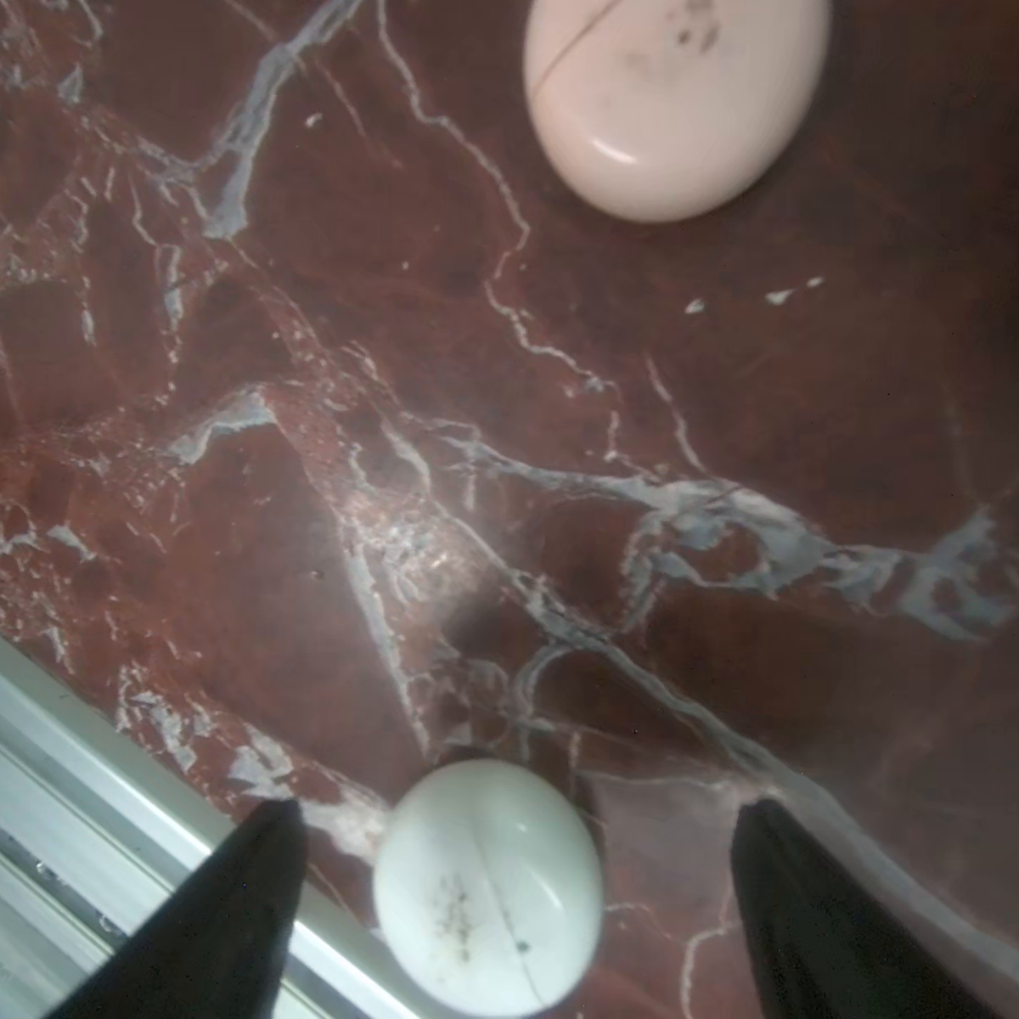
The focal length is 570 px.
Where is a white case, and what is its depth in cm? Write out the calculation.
Pixel: (489, 886)
Endpoints: (373, 888), (603, 888)
Apparent span = 603 − 373 = 230 px
Real span ≈ 4.8 cm
Distance = focal length × real span / apparent span = 570 × 4.8 / 230 = 11.9 cm
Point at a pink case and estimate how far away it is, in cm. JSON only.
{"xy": [675, 106], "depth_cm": 9.2}
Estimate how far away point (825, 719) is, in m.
0.117
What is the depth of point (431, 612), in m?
0.132
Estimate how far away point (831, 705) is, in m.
0.116
